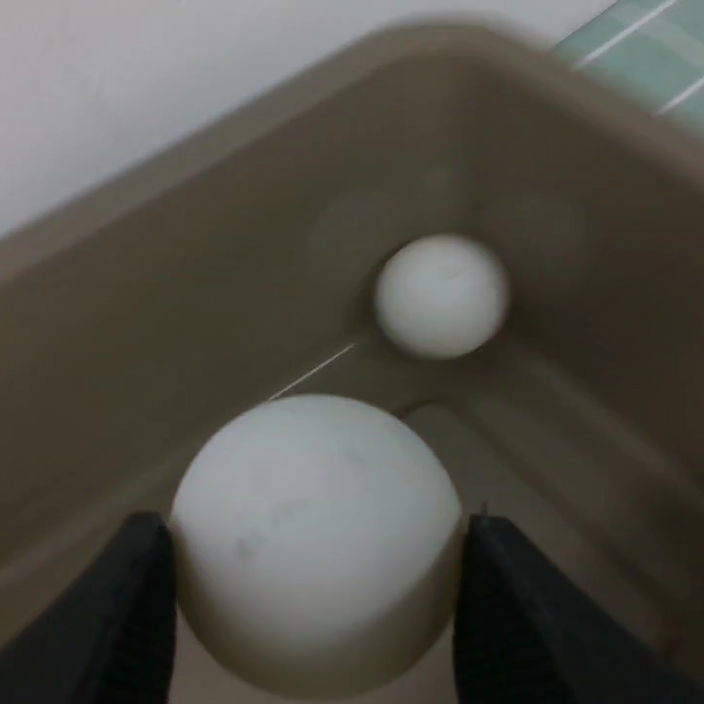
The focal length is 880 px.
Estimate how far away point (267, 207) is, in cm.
26.4
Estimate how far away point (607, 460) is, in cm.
27.1
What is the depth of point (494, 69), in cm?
26.8
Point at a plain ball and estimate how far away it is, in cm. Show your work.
Location: (315, 519)
Opposite edges: (175, 540), (457, 553)
Size in the image = √((457 - 175)² + (553 - 540)²) = 282 px
Actual size ≈ 3.6 cm
Distance from the camera = focal length · actual size / size in the image = 880 · 3.6 / 282 = 11.2 cm
